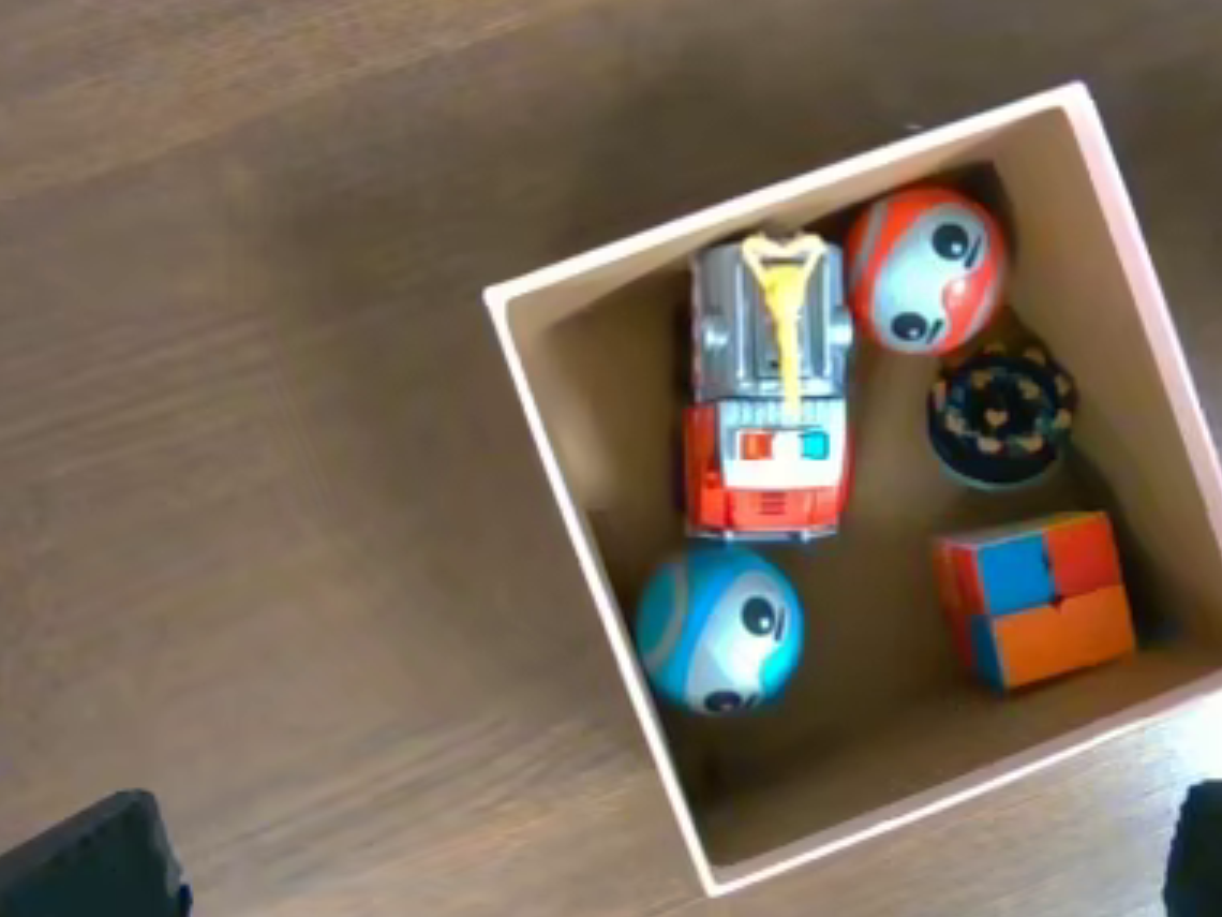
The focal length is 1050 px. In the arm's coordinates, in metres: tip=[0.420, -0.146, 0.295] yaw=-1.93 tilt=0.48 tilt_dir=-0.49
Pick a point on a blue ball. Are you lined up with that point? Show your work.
Blue ball: at (715, 632)
Where the gripper would land: (623, 579)
Gap right in the picture ≈ 0.029 m
Gap up in the picture ≈ -0.013 m
Picture right, in the arm's axes = (cos(yaw), sin(yaw)) = (cos(-1.93), sin(-1.93)) = (-0.352, -0.936)
Picture up, in the arm's axes = (-sin(yaw), cos(yaw)) = (0.936, -0.352)
Move = gap right × picture right + gap up × picture up = 0.029 × (-0.352, -0.936) + (-0.013) × (0.936, -0.352) = (-0.022, -0.023) m
New position = tip + move = (0.420, -0.146) + (-0.022, -0.023) = (0.398, -0.169) m
Length of the move = √((-0.022)² + (-0.023)²) = 0.032 m
Lined up (within 0.02 m)? 0.032 ≥ 0.02, so no
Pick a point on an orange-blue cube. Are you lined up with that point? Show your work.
Orange-blue cube: at (1037, 600)
Where the gripper would land: (623, 579)
Gap right in the picture ≈ 0.142 m
Gap up in the picture ≈ -0.002 m
Picture right, in the arm's axes = (cos(yaw), sin(yaw)) = (cos(-1.93), sin(-1.93)) = (-0.352, -0.936)
Picture up, in the arm's axes = (-sin(yaw), cos(yaw)) = (0.936, -0.352)
Move = gap right × picture right + gap up × picture up = 0.142 × (-0.352, -0.936) + (-0.002) × (0.936, -0.352) = (-0.052, -0.132) m
New position = tip + move = (0.420, -0.146) + (-0.052, -0.132) = (0.368, -0.278) m
Length of the move = √((-0.052)² + (-0.132)²) = 0.142 m
Lined up (within 0.02 m)? 0.142 ≥ 0.02, so no
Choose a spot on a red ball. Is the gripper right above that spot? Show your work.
Red ball: at (930, 265)
Where the gripper would land: (623, 579)
Gap right in the picture ≈ 0.101 m
Gap up in the picture ≈ 0.110 m
Picture right, in the arm's axes = (cos(yaw), sin(yaw)) = (cos(-1.93), sin(-1.93)) = (-0.352, -0.936)
Picture up, in the arm's axes = (-sin(yaw), cos(yaw)) = (0.936, -0.352)
Move = gap right × picture right + gap up × picture up = 0.101 × (-0.352, -0.936) + 0.110 × (0.936, -0.352) = (0.067, -0.133) m
New position = tip + move = (0.420, -0.146) + (0.067, -0.133) = (0.487, -0.279) m
Length of the move = √(0.067² + (-0.133)²) = 0.149 m
Lined up (within 0.02 m)? 0.149 ≥ 0.02, so no
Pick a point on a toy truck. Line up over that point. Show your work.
Toy truck: at (770, 387)
Where the gripper would land: (623, 579)
Gap right in the picture ≈ 0.044 m
Gap up in the picture ≈ 0.067 m
Picture right, in the arm's axes = (cos(yaw), sin(yaw)) = (cos(-1.93), sin(-1.93)) = (-0.352, -0.936)
Picture up, in the arm's axes = (-sin(yaw), cos(yaw)) = (0.936, -0.352)
Move = gap right × picture right + gap up × picture up = 0.044 × (-0.352, -0.936) + 0.067 × (0.936, -0.352) = (0.047, -0.065) m
New position = tip + move = (0.420, -0.146) + (0.047, -0.065) = (0.467, -0.211) m
Length of the move = √(0.047² + (-0.065)²) = 0.080 m
Lined up before moving (within 0.02 m)? 0.080 ≥ 0.02, so no
